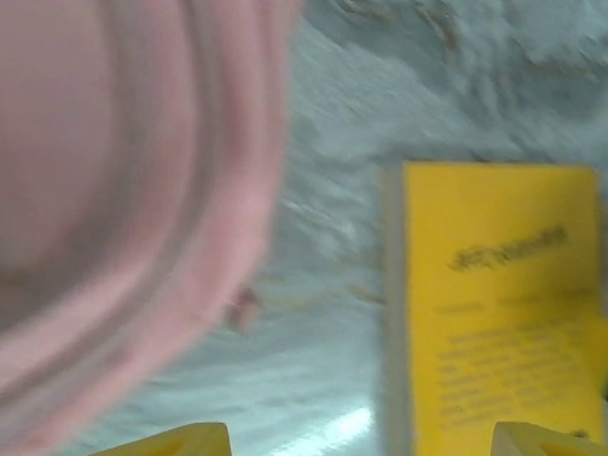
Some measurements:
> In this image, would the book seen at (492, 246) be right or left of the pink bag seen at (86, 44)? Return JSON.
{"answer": "right"}
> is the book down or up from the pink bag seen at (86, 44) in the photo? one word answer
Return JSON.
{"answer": "down"}
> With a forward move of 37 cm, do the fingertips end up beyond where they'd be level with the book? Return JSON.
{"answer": true}
